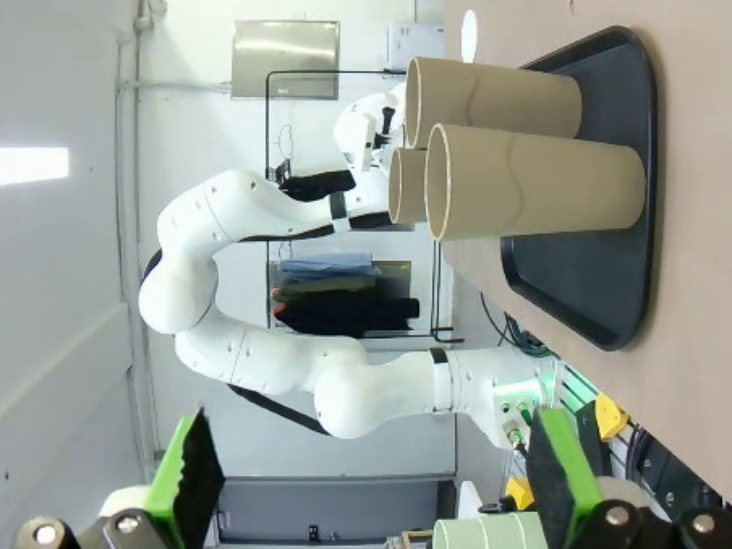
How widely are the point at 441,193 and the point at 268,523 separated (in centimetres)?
490.1

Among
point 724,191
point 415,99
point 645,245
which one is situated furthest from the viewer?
point 415,99

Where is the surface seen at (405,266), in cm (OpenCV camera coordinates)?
(28.3, -5.7, 419.3)

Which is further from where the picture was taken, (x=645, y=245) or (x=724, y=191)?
(x=645, y=245)

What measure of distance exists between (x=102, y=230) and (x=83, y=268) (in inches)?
15.02

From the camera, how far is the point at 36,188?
269.8 centimetres

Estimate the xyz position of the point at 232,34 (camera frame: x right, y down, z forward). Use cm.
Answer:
(-99.7, -178.2, 406.0)

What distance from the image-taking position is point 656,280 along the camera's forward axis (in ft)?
1.309

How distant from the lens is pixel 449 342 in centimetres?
426.0

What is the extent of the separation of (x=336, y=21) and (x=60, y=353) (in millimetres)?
2969

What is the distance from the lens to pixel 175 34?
4043 millimetres

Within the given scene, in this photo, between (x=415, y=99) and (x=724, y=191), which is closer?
(x=724, y=191)

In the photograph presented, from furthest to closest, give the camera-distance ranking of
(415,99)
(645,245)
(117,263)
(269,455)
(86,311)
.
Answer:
(269,455), (117,263), (86,311), (415,99), (645,245)

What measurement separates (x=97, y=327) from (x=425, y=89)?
3504 mm

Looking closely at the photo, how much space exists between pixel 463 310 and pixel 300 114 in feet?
5.990

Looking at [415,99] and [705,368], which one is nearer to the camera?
[705,368]

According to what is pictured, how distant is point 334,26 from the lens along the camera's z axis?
4.082 metres

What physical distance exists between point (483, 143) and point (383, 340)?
3.934m

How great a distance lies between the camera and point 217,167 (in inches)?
164.21

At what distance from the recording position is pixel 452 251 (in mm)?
1061

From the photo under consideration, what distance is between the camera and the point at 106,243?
3.656m

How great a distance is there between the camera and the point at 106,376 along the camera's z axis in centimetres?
352.2

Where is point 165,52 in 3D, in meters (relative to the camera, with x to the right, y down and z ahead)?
(-1.513, -1.669, 4.053)
